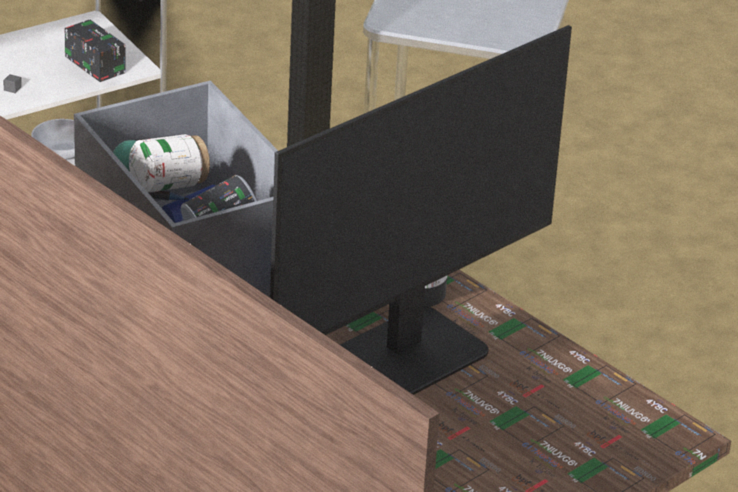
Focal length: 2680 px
Please verify whether the lens is less than 800 cm from the monitor located at (418, 205). Write 1 for yes and 0 for no.
1
Please verify whether the lens is less than 890 cm from the jar located at (169, 162). Write 1 for yes and 0 for no.
1
Please verify whether the lens is less than 600 cm from the spot at pixel (249, 277). Write 1 for yes and 0 for no.
1
Please verify whether the lens is less than 1000 cm from the spot at pixel (36, 196). Write 1 for yes and 0 for no.
1
Please verify whether the lens is less than 240 cm from the spot at pixel (211, 484). Write 1 for yes and 0 for no.
0
Please verify whether the lens is less than 400 cm from the spot at pixel (615, 87). Write 1 for yes and 0 for no.
0
What is the distance between the camera and the spot at pixel (245, 443)? Round it. Answer in a sentence.
As far as I can tell, the spot at pixel (245, 443) is 396 cm from the camera.
So how far away from us is the spot at pixel (331, 269) in this picture? Round it. Answer in a sentence.
The camera is separated from the spot at pixel (331, 269) by 415 cm.
